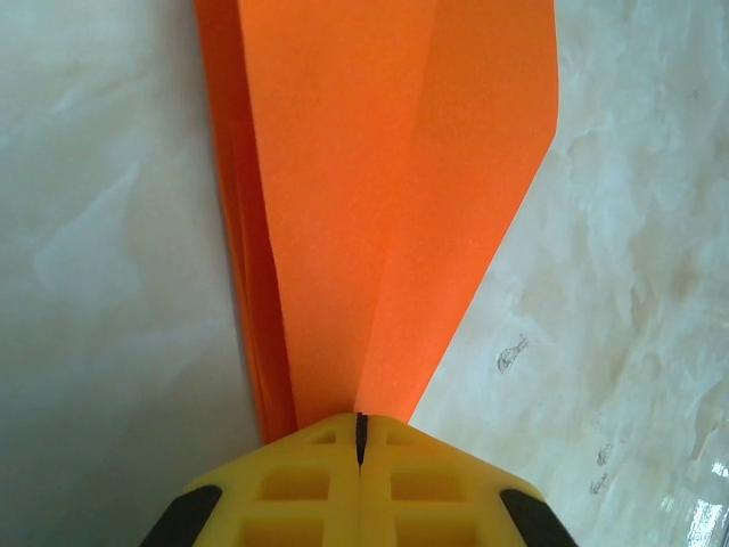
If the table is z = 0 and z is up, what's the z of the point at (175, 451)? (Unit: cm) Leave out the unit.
0.0
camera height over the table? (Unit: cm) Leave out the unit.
7.7
